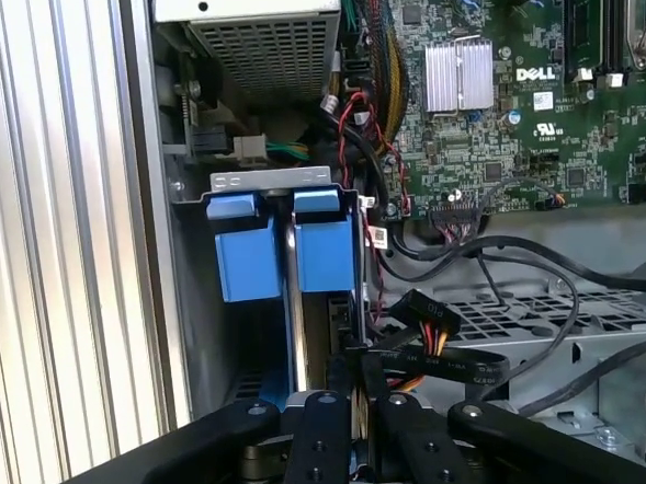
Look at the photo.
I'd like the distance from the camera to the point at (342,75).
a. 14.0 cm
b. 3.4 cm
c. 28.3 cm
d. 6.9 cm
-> c
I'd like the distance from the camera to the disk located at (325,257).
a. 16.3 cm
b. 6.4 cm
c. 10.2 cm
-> a
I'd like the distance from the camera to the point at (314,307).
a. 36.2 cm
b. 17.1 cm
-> b
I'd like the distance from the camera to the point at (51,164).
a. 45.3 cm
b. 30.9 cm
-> b
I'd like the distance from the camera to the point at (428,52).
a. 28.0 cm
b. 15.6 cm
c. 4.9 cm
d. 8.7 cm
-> a
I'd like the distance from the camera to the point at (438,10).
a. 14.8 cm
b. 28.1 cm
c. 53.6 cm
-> b
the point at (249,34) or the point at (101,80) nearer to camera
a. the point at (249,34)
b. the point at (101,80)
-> a
